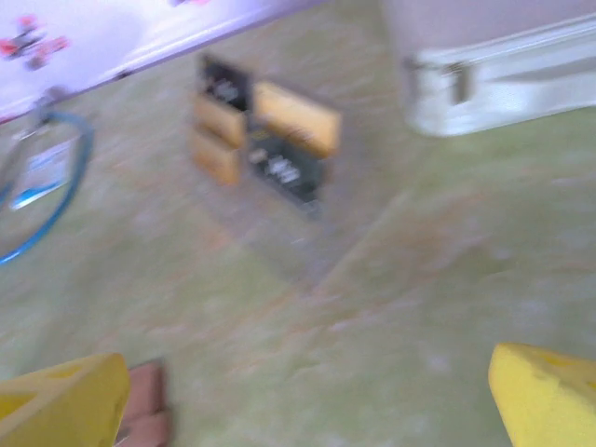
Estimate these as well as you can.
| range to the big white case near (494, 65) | 25.9 cm. |
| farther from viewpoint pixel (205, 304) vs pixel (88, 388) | Pixel (205, 304). |
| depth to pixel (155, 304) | 36.0 cm. |
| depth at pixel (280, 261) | 33.3 cm. |
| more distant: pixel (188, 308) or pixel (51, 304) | Pixel (51, 304). |
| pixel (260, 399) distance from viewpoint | 28.0 cm. |
